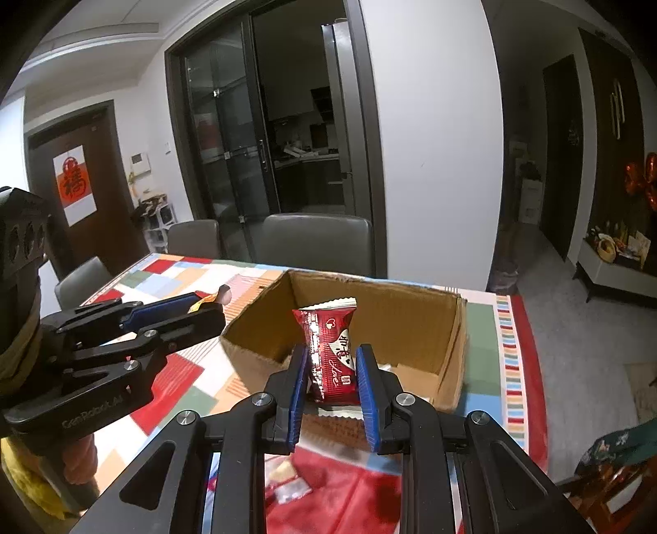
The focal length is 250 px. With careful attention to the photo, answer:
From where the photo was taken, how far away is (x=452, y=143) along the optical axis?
92.8 centimetres

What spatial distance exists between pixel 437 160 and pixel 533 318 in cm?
119.0

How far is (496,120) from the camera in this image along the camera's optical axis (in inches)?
30.32

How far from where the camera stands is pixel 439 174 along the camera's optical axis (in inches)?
40.83

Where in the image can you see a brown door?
[78,185]

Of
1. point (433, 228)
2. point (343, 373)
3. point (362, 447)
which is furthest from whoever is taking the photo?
point (433, 228)

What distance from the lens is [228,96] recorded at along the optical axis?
125.6 cm

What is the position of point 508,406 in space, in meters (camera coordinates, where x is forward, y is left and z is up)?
(0.261, -0.247, -0.172)

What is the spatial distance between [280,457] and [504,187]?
1.311m

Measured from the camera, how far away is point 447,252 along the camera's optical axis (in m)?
1.240

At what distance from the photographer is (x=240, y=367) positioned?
0.248 m

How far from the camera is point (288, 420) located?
71 mm

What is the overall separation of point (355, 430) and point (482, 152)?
1.190 metres

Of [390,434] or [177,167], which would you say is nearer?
[390,434]

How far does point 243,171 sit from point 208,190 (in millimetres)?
439

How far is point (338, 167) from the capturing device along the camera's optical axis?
10.180 ft

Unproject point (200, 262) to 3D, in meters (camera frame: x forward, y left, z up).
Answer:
(0.792, 0.457, 0.071)

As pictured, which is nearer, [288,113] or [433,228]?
[433,228]
